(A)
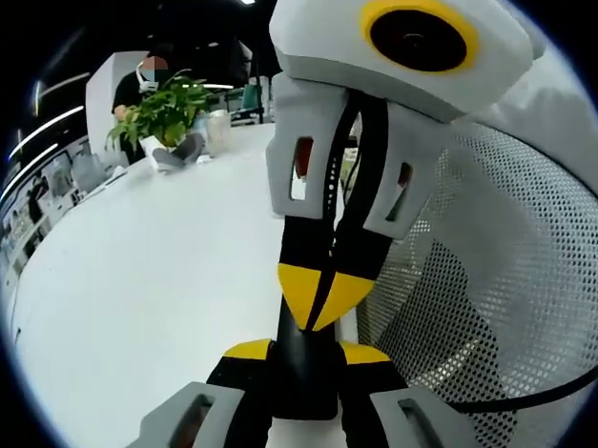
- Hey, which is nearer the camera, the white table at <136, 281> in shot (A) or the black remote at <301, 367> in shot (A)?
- The black remote.
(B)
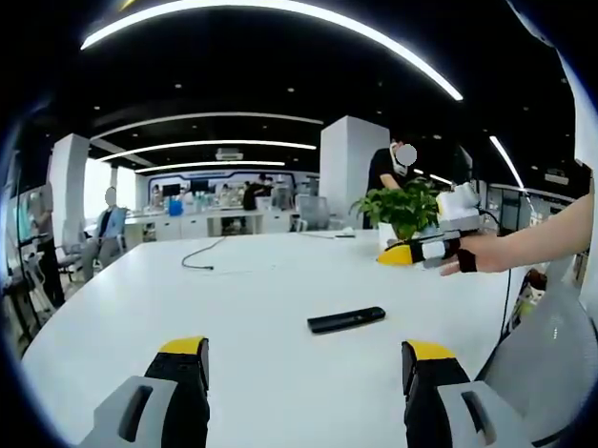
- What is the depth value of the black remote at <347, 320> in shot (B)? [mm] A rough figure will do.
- 320mm.
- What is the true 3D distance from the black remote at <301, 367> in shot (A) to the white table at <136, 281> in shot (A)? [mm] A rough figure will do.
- 199mm.
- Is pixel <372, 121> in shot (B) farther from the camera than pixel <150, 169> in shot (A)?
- Yes.
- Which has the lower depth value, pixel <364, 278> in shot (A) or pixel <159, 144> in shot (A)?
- Pixel <364, 278> in shot (A).
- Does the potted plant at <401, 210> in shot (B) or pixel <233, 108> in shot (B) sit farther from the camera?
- Pixel <233, 108> in shot (B).
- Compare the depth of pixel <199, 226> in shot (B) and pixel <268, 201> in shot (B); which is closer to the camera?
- Pixel <199, 226> in shot (B).
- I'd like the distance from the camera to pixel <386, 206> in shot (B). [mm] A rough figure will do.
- 760mm.
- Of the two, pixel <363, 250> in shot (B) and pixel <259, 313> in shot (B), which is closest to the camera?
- Pixel <259, 313> in shot (B).
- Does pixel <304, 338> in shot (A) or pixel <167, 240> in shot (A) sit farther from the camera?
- Pixel <167, 240> in shot (A).
